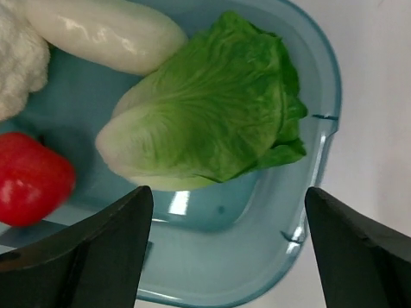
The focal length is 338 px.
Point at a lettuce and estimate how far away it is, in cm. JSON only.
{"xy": [209, 103], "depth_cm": 22.7}
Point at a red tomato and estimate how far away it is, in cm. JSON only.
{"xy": [15, 178], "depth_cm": 26.6}
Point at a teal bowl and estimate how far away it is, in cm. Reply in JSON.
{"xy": [244, 267], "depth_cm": 29.2}
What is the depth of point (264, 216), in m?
0.313
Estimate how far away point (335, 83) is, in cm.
25.0
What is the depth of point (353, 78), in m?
0.332
